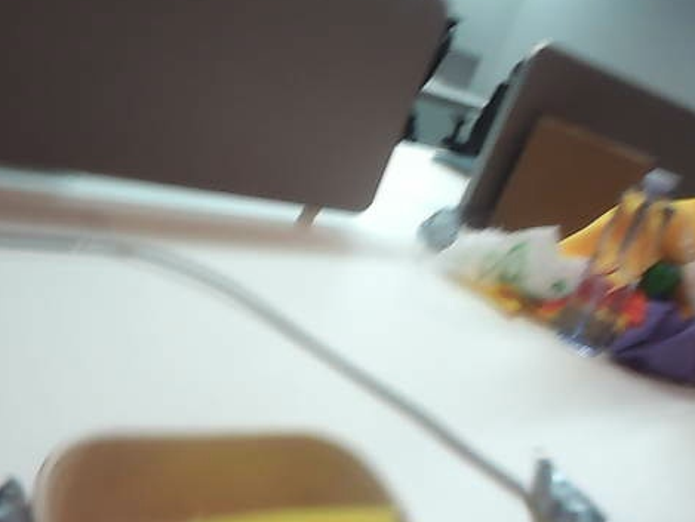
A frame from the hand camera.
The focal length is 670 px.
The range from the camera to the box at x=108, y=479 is 33 cm.
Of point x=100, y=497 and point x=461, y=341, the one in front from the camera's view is point x=100, y=497.
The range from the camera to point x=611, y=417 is 73 cm.
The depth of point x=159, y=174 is 77 cm.
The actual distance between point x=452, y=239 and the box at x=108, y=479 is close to 76 cm.
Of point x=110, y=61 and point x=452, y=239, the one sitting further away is point x=452, y=239.
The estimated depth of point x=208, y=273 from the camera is 68 cm.
